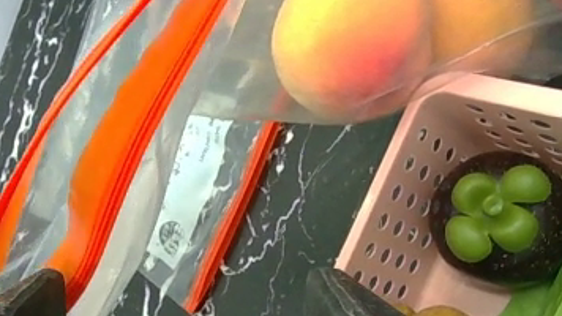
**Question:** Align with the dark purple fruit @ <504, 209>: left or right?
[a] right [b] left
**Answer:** [a] right

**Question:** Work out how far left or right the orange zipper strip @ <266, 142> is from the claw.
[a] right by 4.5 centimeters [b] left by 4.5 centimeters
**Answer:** [a] right by 4.5 centimeters

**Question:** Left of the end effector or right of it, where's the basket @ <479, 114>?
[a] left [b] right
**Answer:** [b] right

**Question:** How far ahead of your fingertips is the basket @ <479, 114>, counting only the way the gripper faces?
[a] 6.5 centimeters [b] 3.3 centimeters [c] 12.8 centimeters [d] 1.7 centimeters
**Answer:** [c] 12.8 centimeters

